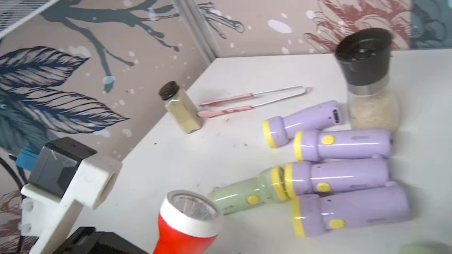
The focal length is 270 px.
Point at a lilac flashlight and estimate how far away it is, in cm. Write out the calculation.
Pixel: (318, 117)
Endpoints: (265, 136), (339, 109)
Size in the image = √((339 - 265)² + (136 - 109)²) = 79 px
True size ≈ 11.8 cm
Depth = focal length · true size / size in the image = 270 · 11.8 / 79 = 40.3 cm
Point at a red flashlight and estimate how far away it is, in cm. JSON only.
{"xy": [189, 220], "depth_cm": 18.6}
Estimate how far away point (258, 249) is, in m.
0.344
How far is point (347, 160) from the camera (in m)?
0.333
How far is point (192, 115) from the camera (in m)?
0.569
